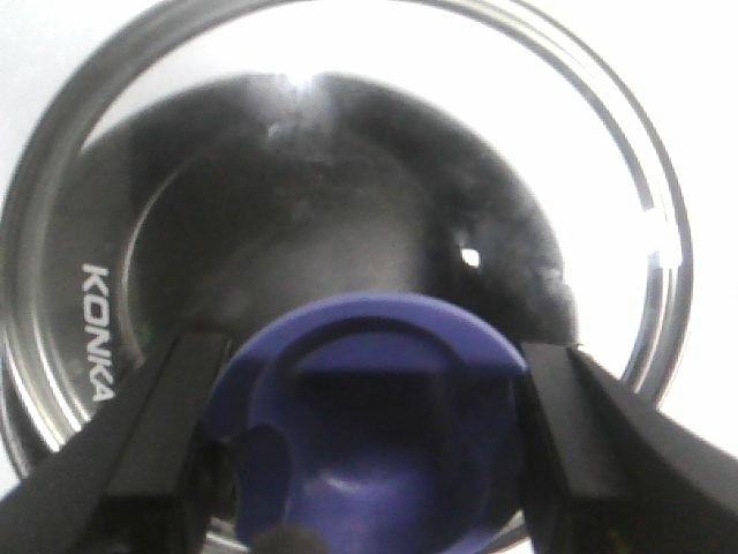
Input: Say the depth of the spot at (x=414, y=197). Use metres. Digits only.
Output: 0.22
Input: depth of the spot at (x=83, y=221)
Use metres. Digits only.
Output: 0.19
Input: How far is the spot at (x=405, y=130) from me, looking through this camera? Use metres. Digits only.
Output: 0.21
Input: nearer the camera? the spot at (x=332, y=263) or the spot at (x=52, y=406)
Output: spot at (x=52, y=406)
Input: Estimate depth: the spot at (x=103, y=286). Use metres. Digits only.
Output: 0.20
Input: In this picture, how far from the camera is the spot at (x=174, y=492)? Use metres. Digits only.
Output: 0.07
